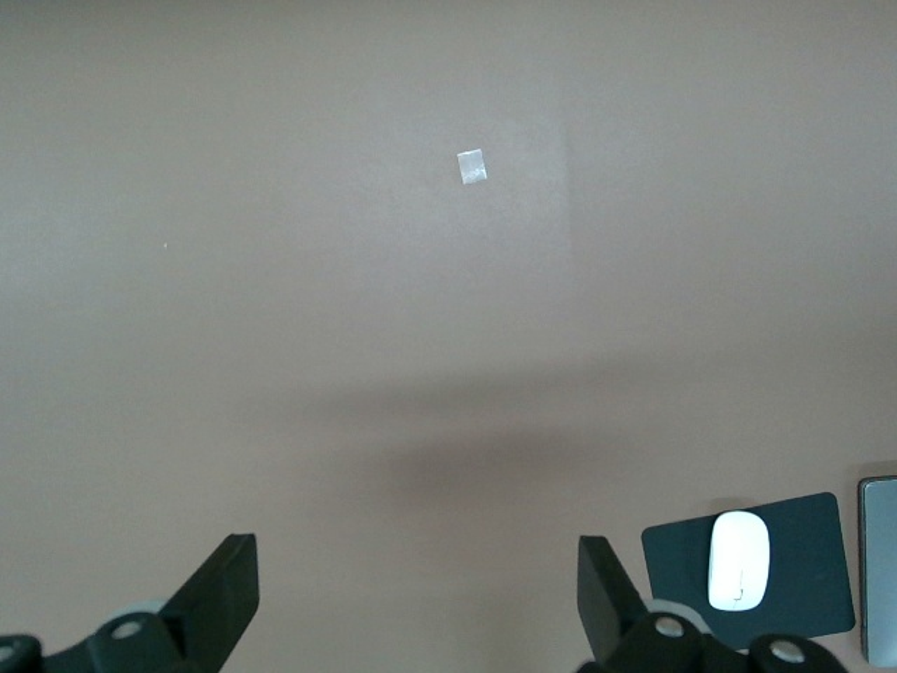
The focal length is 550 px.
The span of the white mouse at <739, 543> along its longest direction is eleven centimetres.
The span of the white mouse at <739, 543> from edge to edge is six centimetres.
